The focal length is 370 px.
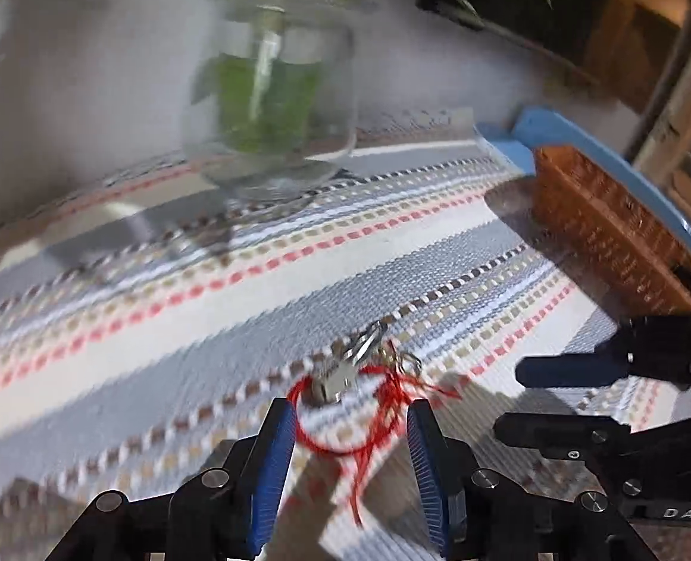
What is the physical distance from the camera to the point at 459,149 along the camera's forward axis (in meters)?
0.415

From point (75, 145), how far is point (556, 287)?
1.354ft

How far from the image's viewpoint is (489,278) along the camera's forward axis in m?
0.262

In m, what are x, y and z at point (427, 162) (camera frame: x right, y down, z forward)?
(0.085, -0.125, 0.366)

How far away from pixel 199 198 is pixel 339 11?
0.536 feet

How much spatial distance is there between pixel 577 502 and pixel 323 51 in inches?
9.62

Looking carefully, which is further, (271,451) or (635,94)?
(635,94)

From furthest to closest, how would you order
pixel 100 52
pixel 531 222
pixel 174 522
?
1. pixel 531 222
2. pixel 100 52
3. pixel 174 522

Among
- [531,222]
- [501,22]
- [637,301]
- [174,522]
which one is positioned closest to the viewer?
[174,522]

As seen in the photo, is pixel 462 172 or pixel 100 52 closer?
pixel 100 52

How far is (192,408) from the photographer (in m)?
0.155

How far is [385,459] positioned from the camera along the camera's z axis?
0.158 meters

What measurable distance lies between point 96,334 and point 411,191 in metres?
0.270

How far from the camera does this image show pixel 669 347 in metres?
0.124

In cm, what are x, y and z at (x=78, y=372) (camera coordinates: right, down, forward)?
(-13.9, 4.4, 14.9)

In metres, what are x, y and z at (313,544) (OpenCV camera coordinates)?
(-0.014, 0.110, 0.125)

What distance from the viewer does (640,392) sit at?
21.8 cm

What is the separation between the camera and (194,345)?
17.7cm

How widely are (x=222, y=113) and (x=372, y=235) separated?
0.138 m

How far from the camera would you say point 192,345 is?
0.582ft

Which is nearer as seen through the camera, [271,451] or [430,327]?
[271,451]

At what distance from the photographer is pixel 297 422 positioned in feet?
0.532

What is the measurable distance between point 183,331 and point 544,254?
11.87 inches
